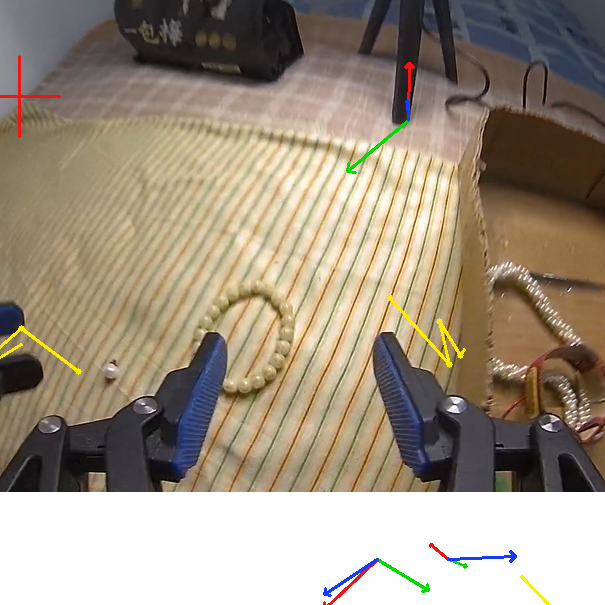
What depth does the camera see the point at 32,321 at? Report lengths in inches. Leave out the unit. 7.4
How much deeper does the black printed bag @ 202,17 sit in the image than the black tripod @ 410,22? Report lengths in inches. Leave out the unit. 1.9
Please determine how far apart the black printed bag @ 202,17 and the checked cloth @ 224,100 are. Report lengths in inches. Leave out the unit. 3.8
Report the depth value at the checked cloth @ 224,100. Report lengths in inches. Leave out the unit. 11.7
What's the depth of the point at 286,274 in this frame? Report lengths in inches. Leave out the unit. 7.9
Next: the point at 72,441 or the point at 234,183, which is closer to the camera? point at 72,441
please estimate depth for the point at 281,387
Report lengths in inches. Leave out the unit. 6.5
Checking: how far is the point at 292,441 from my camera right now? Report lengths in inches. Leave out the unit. 5.9
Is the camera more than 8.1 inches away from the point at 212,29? Yes
